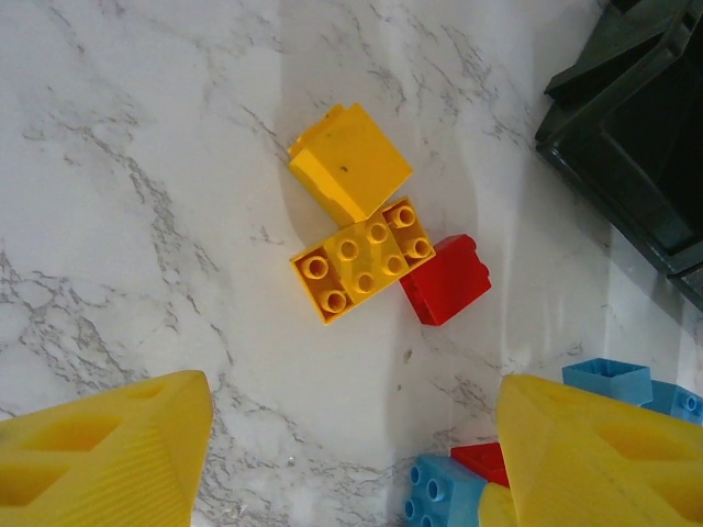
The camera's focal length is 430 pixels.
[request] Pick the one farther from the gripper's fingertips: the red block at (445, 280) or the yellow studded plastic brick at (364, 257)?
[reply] red block
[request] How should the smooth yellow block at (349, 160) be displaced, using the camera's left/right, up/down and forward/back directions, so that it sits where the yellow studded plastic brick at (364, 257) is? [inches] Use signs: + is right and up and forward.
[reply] [+0.2, -1.5, +0.5]
